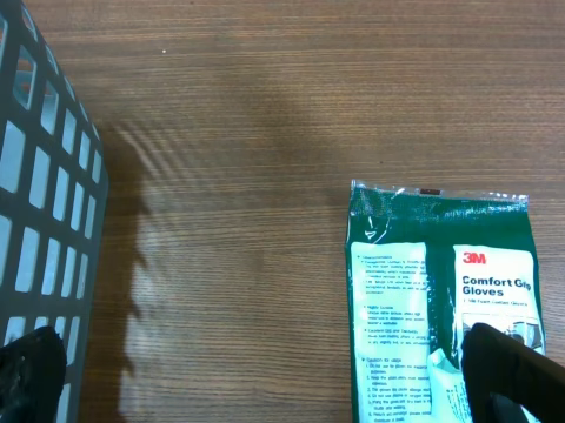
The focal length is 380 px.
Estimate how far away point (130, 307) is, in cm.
27.2
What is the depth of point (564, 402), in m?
0.061
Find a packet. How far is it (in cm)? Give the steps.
Pixel: (440, 247)
Edge pixels: (349, 304), (538, 295)
Size in the image = √((538 - 349)² + (304 - 295)²) = 189 px
True size ≈ 13.2 cm
Distance from the camera = focal length × true size / size in the image = 380 × 13.2 / 189 = 26.5 cm
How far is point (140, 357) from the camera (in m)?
0.263
